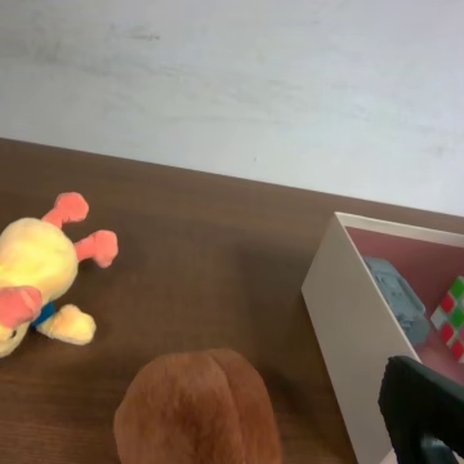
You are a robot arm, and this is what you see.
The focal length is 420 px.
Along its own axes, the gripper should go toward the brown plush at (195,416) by 4 mm to the right and 84 mm down.
